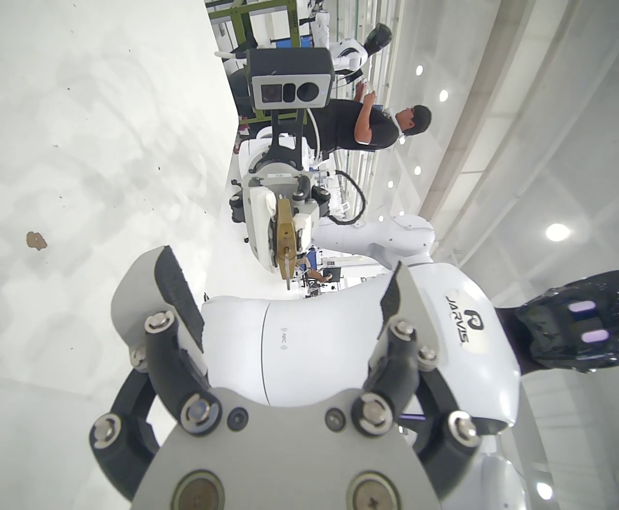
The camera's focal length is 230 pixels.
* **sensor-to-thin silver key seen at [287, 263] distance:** 0.153 meters
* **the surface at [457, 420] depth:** 0.065 meters
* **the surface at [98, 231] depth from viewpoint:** 0.196 meters
